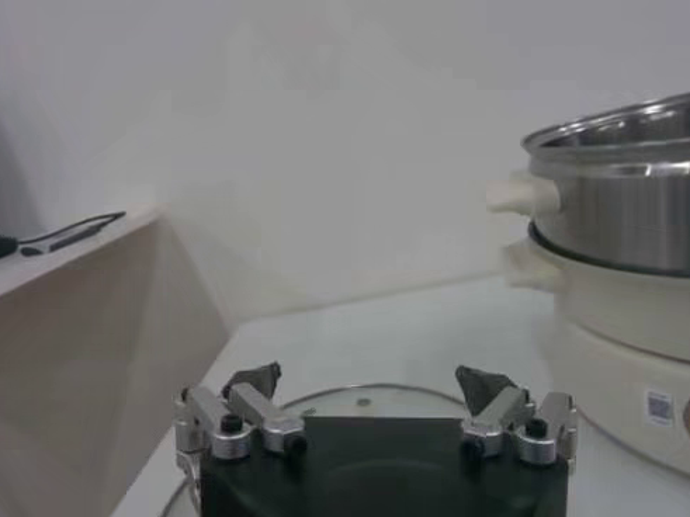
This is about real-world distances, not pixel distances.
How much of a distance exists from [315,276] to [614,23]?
0.533m

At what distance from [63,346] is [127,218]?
0.328 m

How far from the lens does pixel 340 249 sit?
0.712 m

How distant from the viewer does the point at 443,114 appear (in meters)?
0.640

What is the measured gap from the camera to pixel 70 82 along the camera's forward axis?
685 millimetres

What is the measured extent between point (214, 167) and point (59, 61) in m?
0.269

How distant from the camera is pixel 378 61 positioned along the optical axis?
62.9 cm

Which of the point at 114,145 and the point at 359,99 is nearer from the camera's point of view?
the point at 359,99

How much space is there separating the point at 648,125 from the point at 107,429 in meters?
0.957

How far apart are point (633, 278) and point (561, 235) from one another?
0.061 metres

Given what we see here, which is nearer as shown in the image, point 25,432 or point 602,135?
point 602,135

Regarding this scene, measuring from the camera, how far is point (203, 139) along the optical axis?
687 mm

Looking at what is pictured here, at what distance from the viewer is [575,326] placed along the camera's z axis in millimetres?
344

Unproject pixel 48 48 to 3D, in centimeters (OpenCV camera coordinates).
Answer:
(-43.1, -30.5, 67.4)

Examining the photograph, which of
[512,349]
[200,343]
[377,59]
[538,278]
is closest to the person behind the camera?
[538,278]

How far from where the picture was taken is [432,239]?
0.693 metres

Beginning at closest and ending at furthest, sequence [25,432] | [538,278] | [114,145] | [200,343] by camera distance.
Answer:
[538,278], [114,145], [200,343], [25,432]

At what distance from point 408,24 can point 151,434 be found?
0.813 m

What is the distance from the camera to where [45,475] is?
2.994 feet

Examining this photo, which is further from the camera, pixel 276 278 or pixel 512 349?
pixel 276 278

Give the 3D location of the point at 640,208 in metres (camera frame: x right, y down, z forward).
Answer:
(0.170, -0.029, 0.261)

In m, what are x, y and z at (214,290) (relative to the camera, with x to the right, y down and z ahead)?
(-0.212, 0.051, 0.755)

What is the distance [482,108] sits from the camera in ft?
2.073
